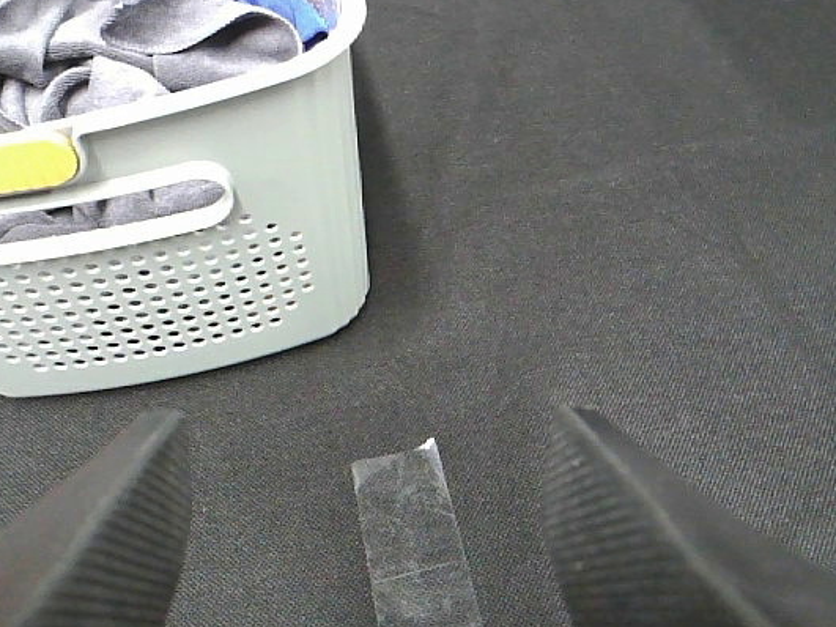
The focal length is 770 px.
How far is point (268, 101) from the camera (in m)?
0.30
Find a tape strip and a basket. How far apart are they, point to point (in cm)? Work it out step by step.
Tape strip: at (418, 555), depth ~ 35.6 cm
Basket: at (180, 296), depth ~ 37.6 cm
Difference across the image ~ 16.3 cm
Depth difference = 37.6 - 35.6 = 2.0 cm
Distance = sqrt(difference across the image**2 + depth difference**2) = sqrt(16.3**2 + 2.0**2) = 16.4 cm
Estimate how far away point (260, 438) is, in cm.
40.2
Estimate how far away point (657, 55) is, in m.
0.58
